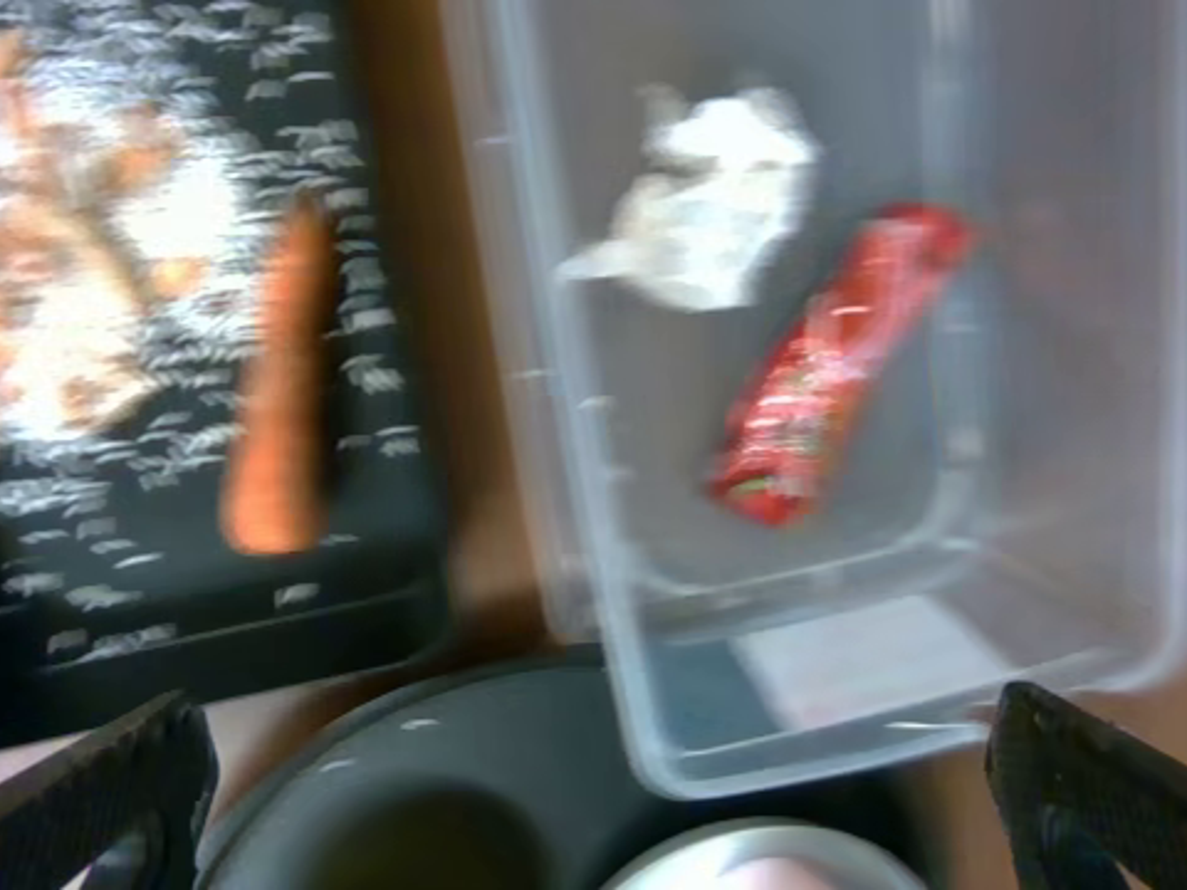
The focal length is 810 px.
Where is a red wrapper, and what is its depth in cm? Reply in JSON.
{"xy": [790, 421], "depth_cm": 31.2}
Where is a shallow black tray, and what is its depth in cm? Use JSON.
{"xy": [25, 663], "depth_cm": 29.7}
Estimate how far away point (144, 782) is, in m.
0.081
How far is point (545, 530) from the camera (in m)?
0.322
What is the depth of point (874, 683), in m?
0.272
